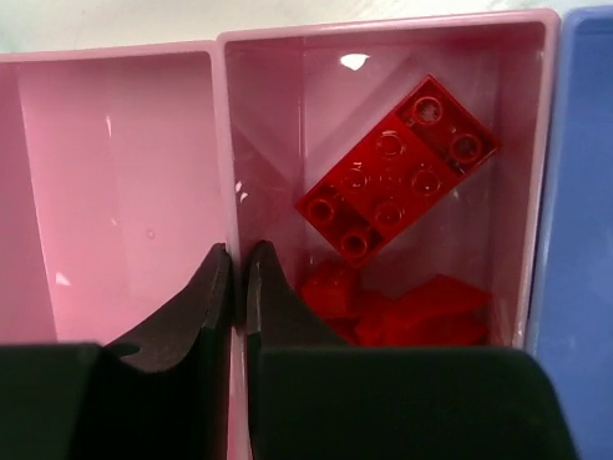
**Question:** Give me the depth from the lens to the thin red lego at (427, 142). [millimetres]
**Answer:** 148

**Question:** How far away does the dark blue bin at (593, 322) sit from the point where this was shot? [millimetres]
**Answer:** 159

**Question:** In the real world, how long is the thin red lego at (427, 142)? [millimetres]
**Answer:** 58

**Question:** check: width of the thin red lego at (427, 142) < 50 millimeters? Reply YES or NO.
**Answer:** YES.

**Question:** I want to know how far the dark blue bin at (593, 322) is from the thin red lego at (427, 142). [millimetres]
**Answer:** 83

